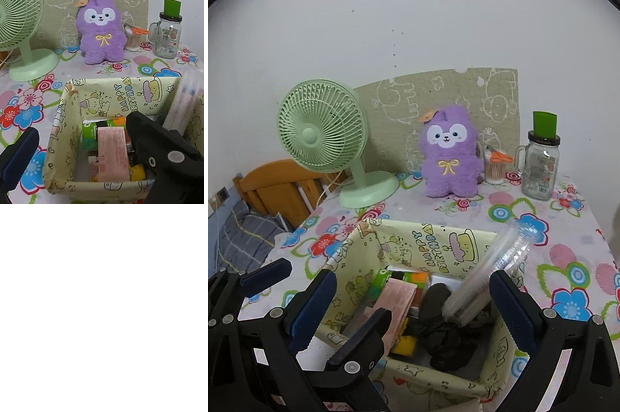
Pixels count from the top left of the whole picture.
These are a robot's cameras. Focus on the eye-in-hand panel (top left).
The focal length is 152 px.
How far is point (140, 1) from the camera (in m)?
0.461
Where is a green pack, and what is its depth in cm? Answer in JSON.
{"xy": [90, 132], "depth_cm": 22.5}
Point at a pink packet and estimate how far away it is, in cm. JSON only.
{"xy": [113, 153], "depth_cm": 18.6}
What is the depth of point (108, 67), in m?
0.423
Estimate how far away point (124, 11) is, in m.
0.483
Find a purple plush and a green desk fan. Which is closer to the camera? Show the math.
Purple plush: at (100, 31), depth ≈ 40.0 cm
Green desk fan: at (5, 16), depth ≈ 24.5 cm
Depths: 24.5 < 40.0
Answer: green desk fan
